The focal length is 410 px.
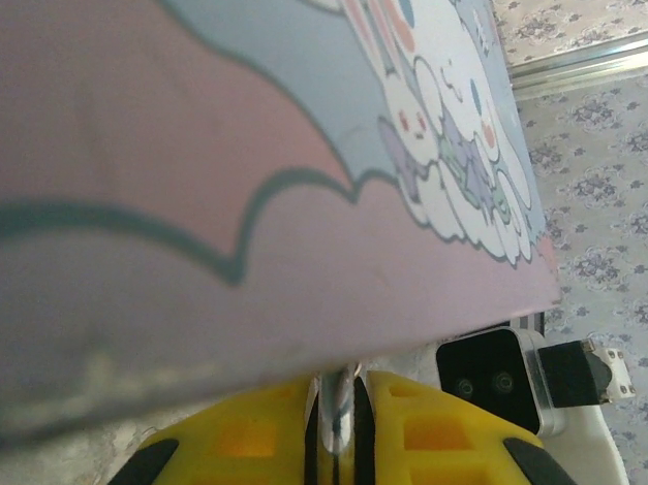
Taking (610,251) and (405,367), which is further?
(610,251)

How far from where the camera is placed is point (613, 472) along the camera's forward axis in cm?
14.5

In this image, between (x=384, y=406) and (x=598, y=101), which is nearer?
(x=384, y=406)

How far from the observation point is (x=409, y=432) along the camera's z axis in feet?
0.220

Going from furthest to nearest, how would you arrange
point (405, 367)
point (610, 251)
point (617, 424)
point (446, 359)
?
point (610, 251), point (617, 424), point (405, 367), point (446, 359)

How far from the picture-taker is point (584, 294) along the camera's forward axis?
0.534 meters

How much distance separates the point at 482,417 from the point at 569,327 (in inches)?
22.22

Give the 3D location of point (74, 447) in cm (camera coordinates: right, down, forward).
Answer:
(-6.3, 5.2, 10.2)

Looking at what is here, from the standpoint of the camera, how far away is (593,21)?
0.527m

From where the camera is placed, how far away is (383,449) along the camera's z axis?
0.060m

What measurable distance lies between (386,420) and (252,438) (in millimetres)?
23

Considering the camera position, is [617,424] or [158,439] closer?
[158,439]

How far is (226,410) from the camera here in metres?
0.073

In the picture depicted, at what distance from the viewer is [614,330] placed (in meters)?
0.505

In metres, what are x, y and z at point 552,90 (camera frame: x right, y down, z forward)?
(0.355, -0.237, 0.618)

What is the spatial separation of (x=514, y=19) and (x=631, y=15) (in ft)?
0.469

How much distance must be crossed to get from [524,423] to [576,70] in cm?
62.5

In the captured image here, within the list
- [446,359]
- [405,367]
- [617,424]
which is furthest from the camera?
[617,424]

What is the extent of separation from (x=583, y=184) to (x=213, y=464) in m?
0.651

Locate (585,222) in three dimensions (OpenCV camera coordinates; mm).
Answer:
(366, -28, 555)

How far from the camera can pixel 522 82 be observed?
0.634 metres

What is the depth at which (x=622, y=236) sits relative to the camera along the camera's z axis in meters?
0.526
